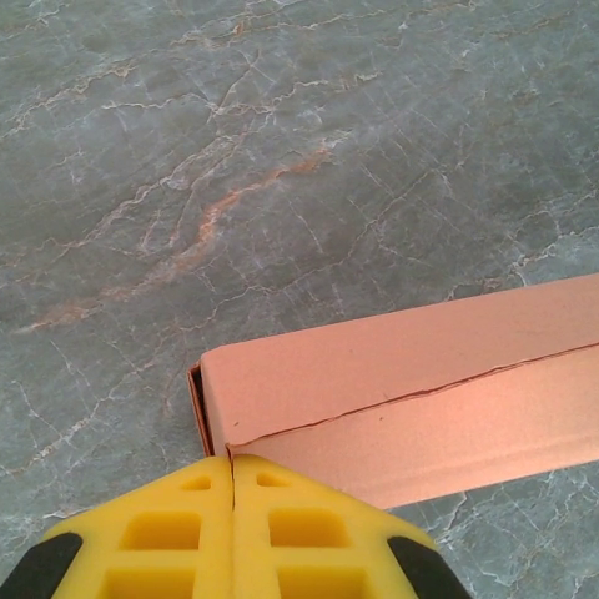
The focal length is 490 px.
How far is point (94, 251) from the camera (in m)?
0.230
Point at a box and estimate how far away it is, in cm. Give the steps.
Position in the image: (409, 406)
Opposite edges: (407, 311), (444, 493)
Apparent size = √((444 − 407)² + (493 − 311)²) = 186 px
Physical size ≈ 4.4 cm
Distance from the camera = focal length × physical size ÷ apparent size = 490 × 4.4 ÷ 186 = 11.6 cm
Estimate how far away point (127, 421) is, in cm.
21.1
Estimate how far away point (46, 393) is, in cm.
21.1
